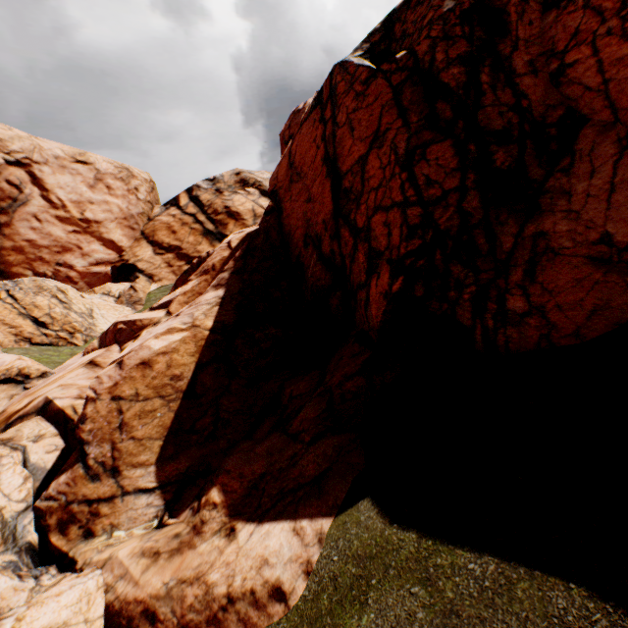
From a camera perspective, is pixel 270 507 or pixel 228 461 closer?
pixel 270 507

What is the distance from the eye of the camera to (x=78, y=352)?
68.9 feet

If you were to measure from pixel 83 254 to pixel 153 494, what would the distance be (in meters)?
32.6

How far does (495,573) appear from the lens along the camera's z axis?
4477mm

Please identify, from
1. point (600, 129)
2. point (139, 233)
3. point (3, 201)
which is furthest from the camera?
point (139, 233)

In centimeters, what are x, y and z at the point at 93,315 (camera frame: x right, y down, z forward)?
(-1770, 12, 2523)

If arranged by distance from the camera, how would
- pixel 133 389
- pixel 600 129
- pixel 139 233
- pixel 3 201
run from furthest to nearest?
pixel 139 233 > pixel 3 201 > pixel 133 389 > pixel 600 129

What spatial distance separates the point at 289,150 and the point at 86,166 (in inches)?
1238

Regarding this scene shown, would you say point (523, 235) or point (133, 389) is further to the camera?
point (133, 389)

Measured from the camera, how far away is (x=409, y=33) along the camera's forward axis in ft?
35.2

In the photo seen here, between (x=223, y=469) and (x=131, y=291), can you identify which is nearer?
(x=223, y=469)

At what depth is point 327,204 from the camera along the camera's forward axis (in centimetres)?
1223

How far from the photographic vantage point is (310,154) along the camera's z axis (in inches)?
521

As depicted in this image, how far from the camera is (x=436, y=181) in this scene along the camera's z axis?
8.80 m

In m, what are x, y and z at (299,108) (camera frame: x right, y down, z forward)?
(-0.76, -11.02, 16.83)

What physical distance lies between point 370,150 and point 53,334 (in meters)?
23.6

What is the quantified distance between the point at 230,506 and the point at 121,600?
9.21 feet

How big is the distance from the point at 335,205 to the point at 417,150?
351 cm

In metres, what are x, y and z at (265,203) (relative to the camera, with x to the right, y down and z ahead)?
(-6.11, -13.90, 39.53)

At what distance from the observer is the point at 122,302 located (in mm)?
28891

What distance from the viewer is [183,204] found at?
38656 mm

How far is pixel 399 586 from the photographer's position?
5023 millimetres

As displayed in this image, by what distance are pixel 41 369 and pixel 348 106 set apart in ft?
62.9
